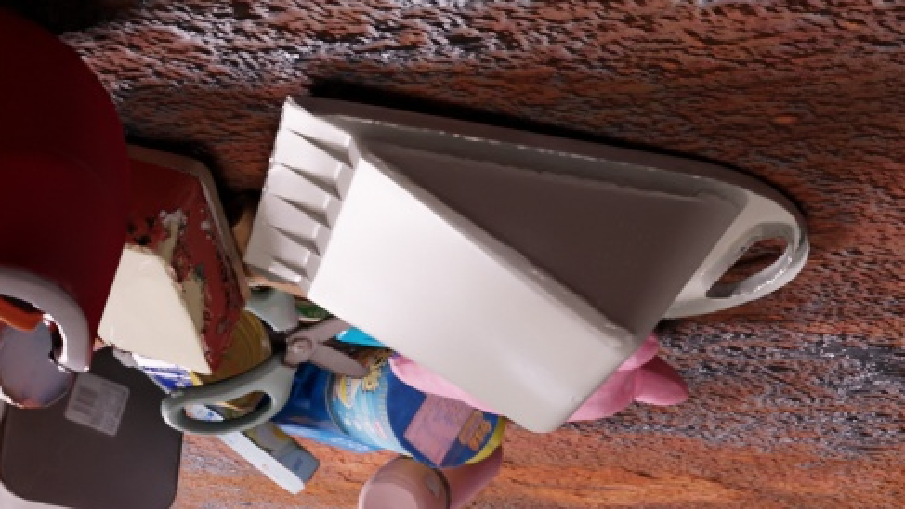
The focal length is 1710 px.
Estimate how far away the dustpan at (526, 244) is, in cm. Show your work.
Edge pixels: (265, 177), (800, 269)
Physical size ≈ 29.1 cm
Size in pixels = √((800 − 265)² + (269 − 177)²) = 543 px
Distance = focal length × physical size ÷ size in pixels = 1710 × 29.1 ÷ 543 = 91.6 cm
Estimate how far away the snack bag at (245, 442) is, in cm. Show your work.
Edge pixels: (116, 352), (303, 489)
Physical size ≈ 18.2 cm
Size in pixels = √((303 − 116)² + (489 − 352)²) = 232 px
Distance = focal length × physical size ÷ size in pixels = 1710 × 18.2 ÷ 232 = 134.1 cm
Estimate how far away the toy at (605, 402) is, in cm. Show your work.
Edge pixels: (408, 385), (670, 364)
Physical size ≈ 17.1 cm
Size in pixels = √((670 − 408)² + (385 − 364)²) = 263 px
Distance = focal length × physical size ÷ size in pixels = 1710 × 17.1 ÷ 263 = 111.2 cm
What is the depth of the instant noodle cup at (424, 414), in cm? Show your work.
Edge pixels: (333, 375), (481, 459)
Physical size ≈ 12.5 cm
Size in pixels = √((481 − 333)² + (459 − 375)²) = 170 px
Distance = focal length × physical size ÷ size in pixels = 1710 × 12.5 ÷ 170 = 125.7 cm
